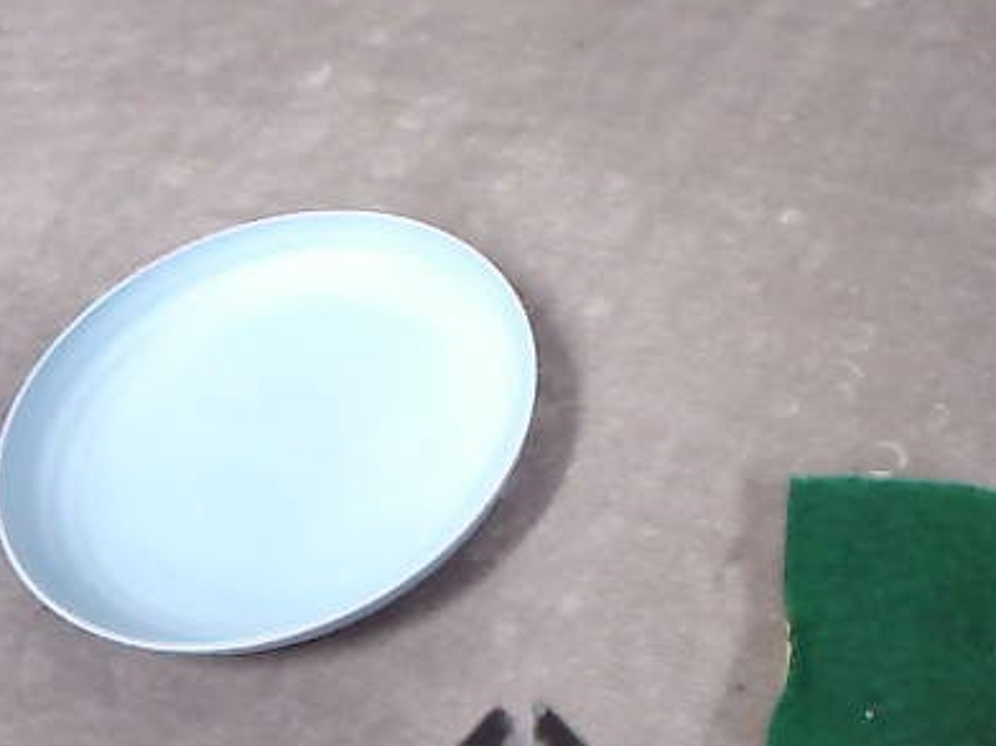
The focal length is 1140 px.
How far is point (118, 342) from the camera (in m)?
0.457
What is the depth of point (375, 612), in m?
0.387
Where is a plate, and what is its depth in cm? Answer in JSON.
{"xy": [268, 423], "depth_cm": 43.5}
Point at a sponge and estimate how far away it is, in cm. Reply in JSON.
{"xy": [908, 663], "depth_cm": 31.0}
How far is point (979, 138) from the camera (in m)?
0.461
